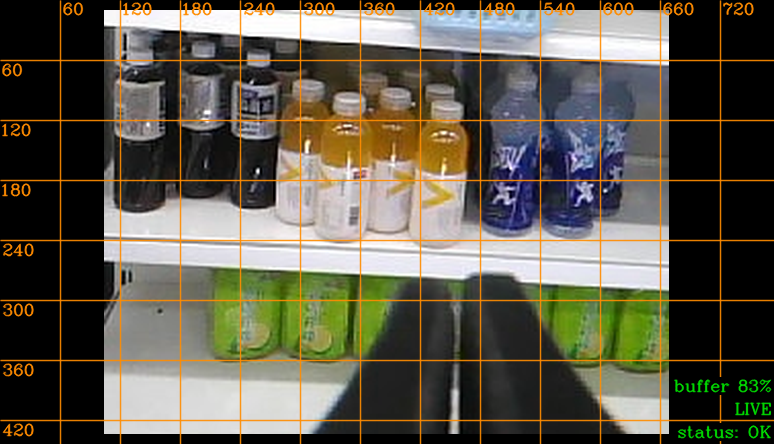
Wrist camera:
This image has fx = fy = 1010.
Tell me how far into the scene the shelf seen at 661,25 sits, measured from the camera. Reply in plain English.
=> I'd say 112.1 cm.
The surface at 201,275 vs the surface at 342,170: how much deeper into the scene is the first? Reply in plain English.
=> The gap is 38.2 cm.
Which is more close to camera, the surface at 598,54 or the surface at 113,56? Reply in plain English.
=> Should be the surface at 598,54.
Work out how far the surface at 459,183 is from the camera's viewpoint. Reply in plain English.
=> Depth: 115.0 cm.
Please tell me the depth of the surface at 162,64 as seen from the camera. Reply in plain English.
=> 120.9 cm from the camera.
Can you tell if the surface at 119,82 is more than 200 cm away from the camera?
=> Nope
